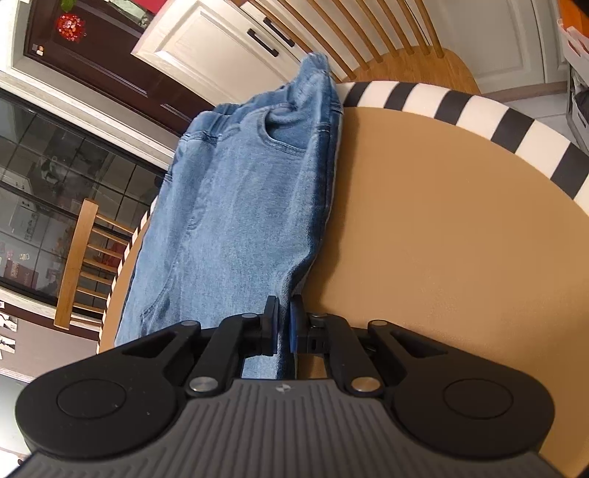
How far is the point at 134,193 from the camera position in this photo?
1932 mm

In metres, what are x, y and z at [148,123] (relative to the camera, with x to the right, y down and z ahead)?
(-1.105, -0.955, 1.792)

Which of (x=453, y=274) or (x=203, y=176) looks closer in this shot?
(x=453, y=274)

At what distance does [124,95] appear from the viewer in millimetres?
1528

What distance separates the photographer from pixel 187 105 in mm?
1655

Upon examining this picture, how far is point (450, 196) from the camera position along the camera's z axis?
0.433 feet

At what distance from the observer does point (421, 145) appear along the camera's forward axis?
151mm

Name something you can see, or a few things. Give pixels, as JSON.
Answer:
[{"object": "jeans", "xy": [239, 206]}]

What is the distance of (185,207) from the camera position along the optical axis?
30.9 centimetres

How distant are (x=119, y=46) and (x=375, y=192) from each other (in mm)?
1885

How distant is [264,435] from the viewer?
4.4 cm

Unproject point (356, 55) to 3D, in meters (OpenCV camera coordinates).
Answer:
(0.197, -0.565, 0.655)

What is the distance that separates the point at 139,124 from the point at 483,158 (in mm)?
2237

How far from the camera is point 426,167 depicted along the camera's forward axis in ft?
0.479

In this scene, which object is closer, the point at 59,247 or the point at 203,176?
the point at 203,176

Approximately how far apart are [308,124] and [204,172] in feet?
0.521

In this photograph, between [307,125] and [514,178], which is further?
[307,125]

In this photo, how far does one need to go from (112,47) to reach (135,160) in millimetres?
972
